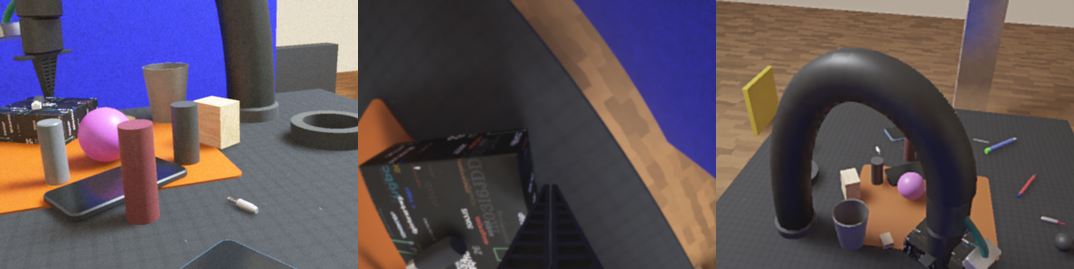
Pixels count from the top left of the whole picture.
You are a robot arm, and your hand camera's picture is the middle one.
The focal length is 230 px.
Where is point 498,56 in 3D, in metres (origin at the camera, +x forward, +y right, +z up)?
(0.135, -0.024, 0.048)

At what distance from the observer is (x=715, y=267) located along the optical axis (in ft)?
4.125

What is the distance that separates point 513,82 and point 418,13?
0.085 meters

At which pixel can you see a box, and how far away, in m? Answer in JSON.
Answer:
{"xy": [455, 202], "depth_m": 0.112}

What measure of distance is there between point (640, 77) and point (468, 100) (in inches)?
30.68

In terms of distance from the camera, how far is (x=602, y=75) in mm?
913

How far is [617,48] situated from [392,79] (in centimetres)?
81.0

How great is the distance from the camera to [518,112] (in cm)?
14.4

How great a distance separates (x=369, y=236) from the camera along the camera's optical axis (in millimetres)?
194

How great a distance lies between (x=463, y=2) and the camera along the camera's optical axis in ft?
0.411

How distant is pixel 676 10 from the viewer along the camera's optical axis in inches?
11.94

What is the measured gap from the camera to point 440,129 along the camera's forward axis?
0.497ft

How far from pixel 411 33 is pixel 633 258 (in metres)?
0.260

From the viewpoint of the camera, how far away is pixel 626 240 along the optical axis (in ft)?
0.560

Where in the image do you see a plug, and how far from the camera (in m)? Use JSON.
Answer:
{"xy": [437, 256], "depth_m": 0.109}

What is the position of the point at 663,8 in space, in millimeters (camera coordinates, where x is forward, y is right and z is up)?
(335, 234, 235)
